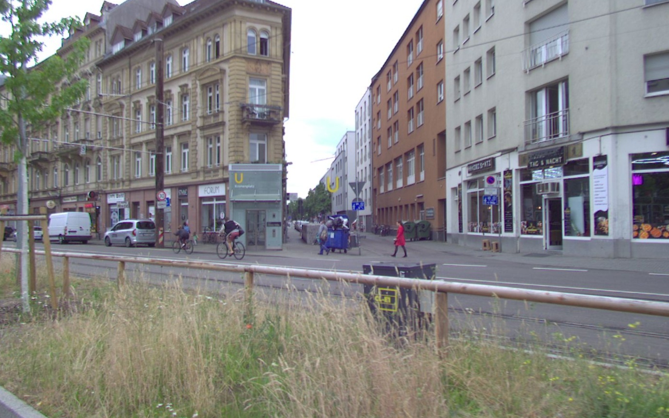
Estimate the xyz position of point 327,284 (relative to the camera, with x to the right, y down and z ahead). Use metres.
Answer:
(-0.19, 1.72, 11.31)

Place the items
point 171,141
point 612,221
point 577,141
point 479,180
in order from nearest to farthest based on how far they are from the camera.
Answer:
1. point 612,221
2. point 577,141
3. point 479,180
4. point 171,141

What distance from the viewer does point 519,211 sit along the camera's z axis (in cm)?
2204

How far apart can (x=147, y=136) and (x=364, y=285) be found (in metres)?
31.5

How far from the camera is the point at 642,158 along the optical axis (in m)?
19.4

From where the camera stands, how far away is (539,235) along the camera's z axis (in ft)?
68.4

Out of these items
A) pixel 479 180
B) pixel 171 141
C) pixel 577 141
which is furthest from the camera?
pixel 171 141

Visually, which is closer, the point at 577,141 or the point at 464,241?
the point at 577,141

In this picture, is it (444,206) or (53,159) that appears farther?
(53,159)

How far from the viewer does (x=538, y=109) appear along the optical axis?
22747 mm

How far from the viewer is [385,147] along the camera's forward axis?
164 ft

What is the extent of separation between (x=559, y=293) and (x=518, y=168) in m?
13.1

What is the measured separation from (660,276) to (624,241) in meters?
4.72

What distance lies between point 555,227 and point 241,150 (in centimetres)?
1875

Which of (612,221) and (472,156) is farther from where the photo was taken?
(472,156)

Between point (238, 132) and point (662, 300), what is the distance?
25816 mm

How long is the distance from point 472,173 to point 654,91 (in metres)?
10.5

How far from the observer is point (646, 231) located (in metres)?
17.0

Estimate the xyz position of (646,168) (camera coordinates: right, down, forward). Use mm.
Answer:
(10652, -1345, 17025)

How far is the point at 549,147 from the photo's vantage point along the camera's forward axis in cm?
2015

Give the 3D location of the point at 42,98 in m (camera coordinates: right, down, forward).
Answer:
(-4.53, -1.66, 7.23)

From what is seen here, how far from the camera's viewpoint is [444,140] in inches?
1331

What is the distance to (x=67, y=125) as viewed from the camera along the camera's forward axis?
4745cm
